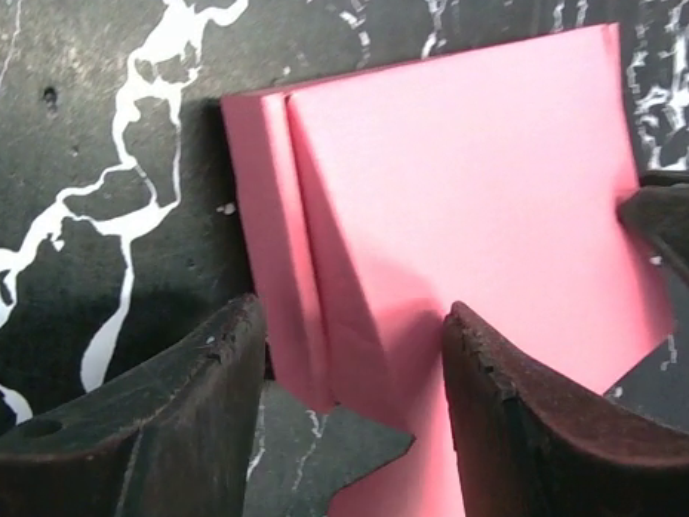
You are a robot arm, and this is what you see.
farther from camera (point column 313, row 391 vs point column 626, row 242) = Point column 626, row 242
nearest to cam (point column 519, row 54|point column 14, row 338) = Point column 14, row 338
depth at point column 643, row 331 = 8 in
closest to lens, point column 425, row 391 or point column 375, row 62 = Point column 425, row 391
